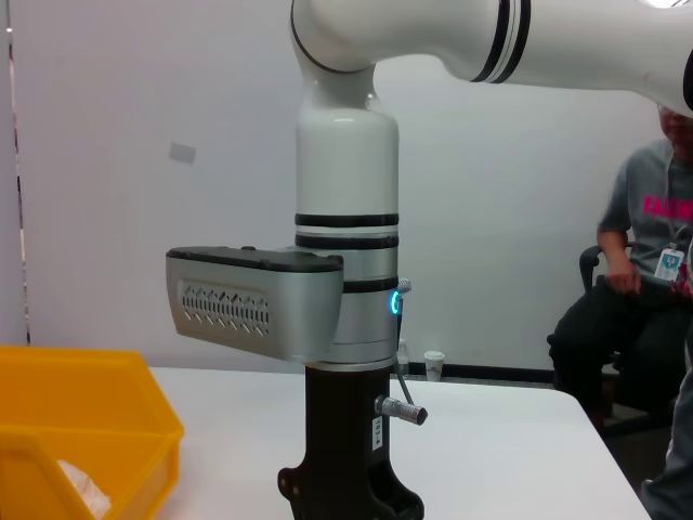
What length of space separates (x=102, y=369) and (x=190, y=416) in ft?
0.655

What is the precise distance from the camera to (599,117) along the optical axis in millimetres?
2515

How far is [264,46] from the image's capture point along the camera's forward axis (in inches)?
29.77

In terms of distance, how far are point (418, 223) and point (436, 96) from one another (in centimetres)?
49.8

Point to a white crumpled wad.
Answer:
[86,490]

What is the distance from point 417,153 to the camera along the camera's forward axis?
101.67 inches

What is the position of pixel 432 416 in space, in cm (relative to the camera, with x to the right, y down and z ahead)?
(9.6, 15.8, 67.8)

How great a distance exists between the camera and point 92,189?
79.9 centimetres

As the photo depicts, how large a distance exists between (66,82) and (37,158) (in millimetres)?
97

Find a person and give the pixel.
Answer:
(638,282)

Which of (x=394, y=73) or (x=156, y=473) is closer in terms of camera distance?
(x=156, y=473)

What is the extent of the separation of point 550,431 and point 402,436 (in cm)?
14.8

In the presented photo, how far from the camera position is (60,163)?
79.4 cm

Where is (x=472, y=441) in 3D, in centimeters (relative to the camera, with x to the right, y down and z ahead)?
(12.6, 16.9, 62.5)

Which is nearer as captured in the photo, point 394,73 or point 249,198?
point 249,198

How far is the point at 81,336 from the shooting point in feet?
2.750

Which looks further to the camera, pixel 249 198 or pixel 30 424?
pixel 249 198

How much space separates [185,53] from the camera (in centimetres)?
76.1

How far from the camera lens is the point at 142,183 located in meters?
0.795
